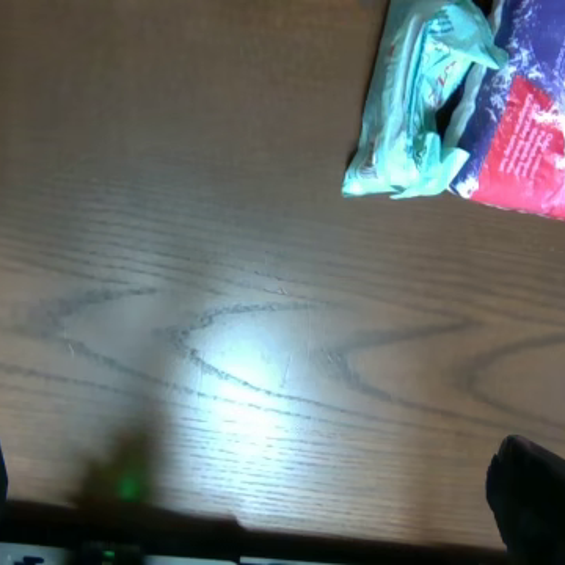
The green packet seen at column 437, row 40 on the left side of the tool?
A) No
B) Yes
A
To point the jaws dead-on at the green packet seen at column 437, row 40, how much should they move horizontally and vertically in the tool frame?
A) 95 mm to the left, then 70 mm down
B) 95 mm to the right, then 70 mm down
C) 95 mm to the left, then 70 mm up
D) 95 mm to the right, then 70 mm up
D
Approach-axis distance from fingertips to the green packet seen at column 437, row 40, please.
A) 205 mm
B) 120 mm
A
